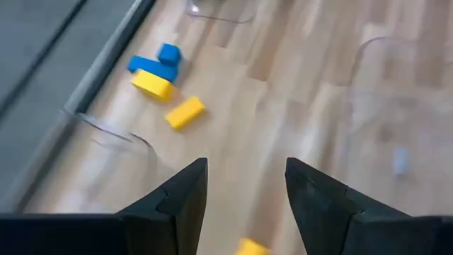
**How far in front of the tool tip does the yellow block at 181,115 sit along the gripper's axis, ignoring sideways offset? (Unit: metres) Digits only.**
0.26

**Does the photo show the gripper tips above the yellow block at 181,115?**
no

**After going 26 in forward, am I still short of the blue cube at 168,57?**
no

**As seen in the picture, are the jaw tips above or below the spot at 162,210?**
above

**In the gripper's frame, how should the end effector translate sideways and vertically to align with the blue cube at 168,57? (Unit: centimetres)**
left 11, up 4

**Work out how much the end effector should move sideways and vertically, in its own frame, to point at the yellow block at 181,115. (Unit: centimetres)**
left 9, down 5

